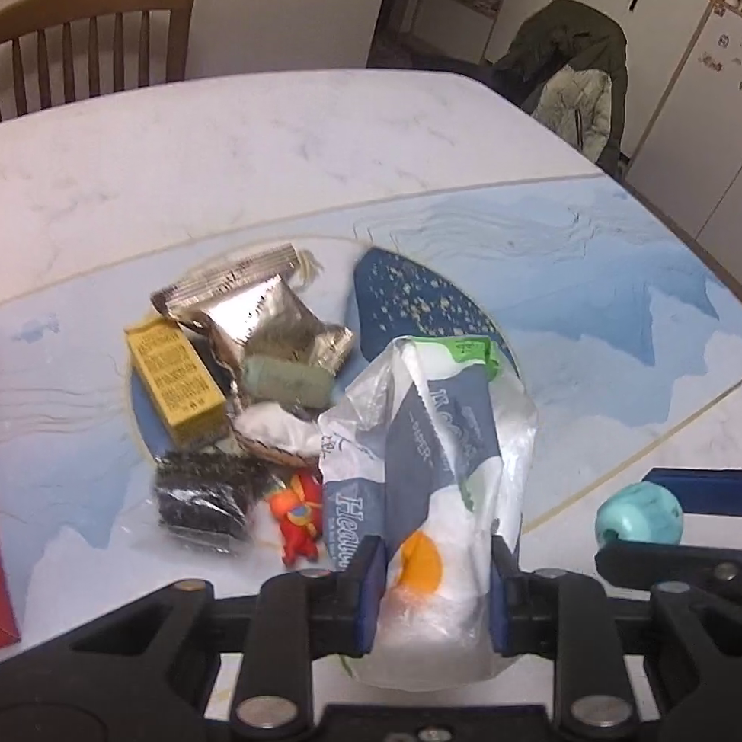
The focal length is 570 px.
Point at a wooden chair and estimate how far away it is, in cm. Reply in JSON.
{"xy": [83, 1], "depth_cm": 65.8}
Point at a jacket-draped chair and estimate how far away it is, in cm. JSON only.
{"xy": [574, 79], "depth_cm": 124.1}
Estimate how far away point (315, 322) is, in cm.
30.5
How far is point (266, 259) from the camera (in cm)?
30.9
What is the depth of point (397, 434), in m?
0.160
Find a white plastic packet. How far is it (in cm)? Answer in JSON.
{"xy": [440, 460], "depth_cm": 14.8}
